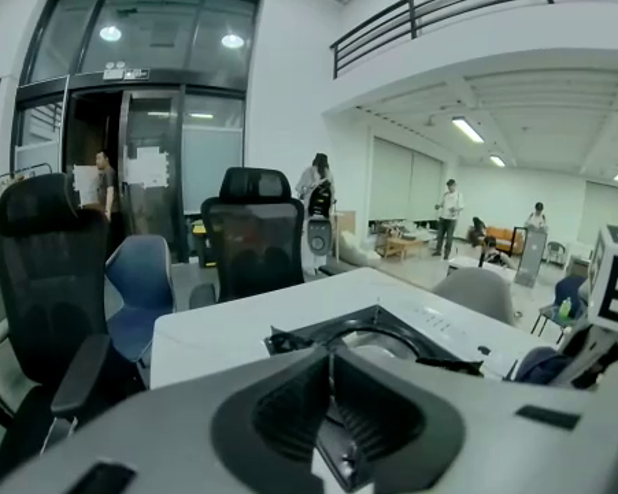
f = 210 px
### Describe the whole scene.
A wide-angle view shows a bright, white-walled indoor space with a white table in front and office chairs around it. Several people are standing around the room, including one by the glass doors on the left and others in the open area on the right. A black railing runs along an upper level, and ceiling lights shine over the area at the back.

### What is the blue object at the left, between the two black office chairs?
A blue chair

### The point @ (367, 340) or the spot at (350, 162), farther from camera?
The spot at (350, 162) is deeper.

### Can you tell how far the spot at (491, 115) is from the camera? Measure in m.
Somewhere near 2.21 m.

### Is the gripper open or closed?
The gripper looks closed, with its two dark fingers meeting near the middle.

